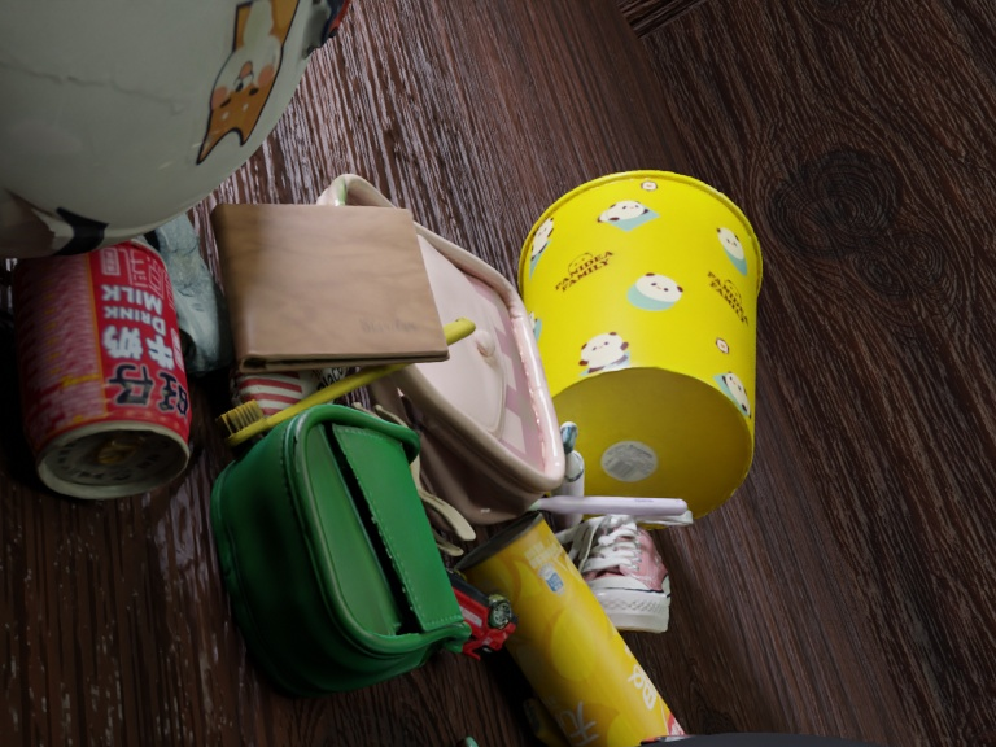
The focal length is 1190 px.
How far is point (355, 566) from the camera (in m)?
0.55
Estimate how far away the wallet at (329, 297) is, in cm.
62.9
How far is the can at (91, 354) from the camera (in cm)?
48.9
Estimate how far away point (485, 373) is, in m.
0.71
